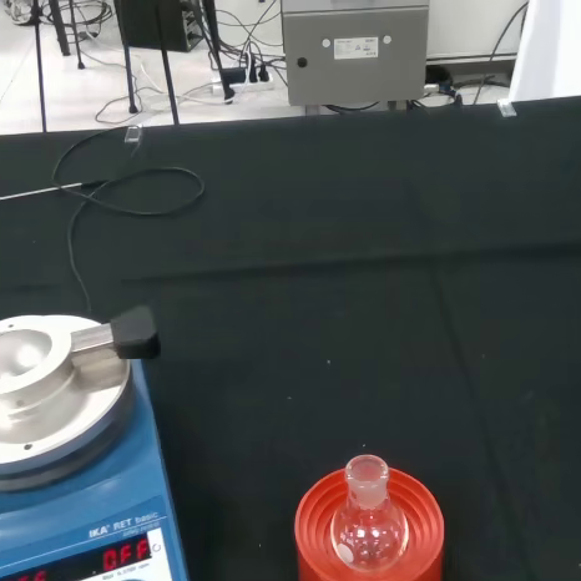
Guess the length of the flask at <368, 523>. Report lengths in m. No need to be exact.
0.07 meters

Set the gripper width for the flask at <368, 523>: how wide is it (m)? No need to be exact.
0.04 meters

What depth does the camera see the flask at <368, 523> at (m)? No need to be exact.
0.47 meters

